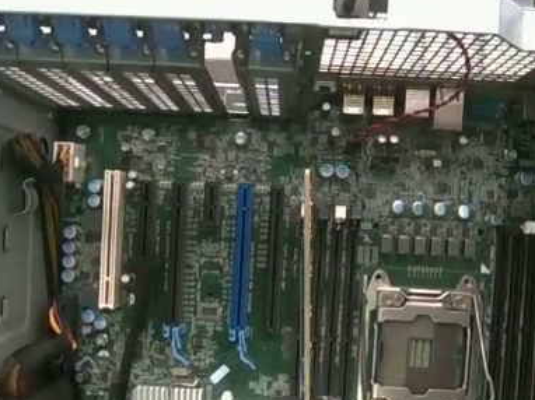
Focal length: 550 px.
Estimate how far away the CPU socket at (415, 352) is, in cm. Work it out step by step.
Actual size ≈ 7.8 cm
Endpoints: (359, 349), (480, 356)
Apparent size = sqrt((480 - 359)^2 + (356 - 349)^2) = 121 px
Depth = focal length * actual size / apparent size = 550 * 7.8 / 121 = 35.5 cm
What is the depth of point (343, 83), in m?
0.321
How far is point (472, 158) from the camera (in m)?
0.349
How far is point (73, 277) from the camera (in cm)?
34.6
